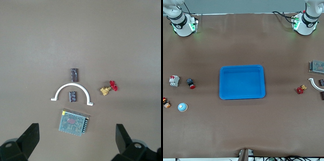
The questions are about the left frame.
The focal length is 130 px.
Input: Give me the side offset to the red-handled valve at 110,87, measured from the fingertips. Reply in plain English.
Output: The left/right displacement of the red-handled valve at 110,87 relative to the tool tip is 4.8 inches to the right.
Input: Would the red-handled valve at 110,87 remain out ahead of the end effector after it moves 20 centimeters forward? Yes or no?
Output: Yes.
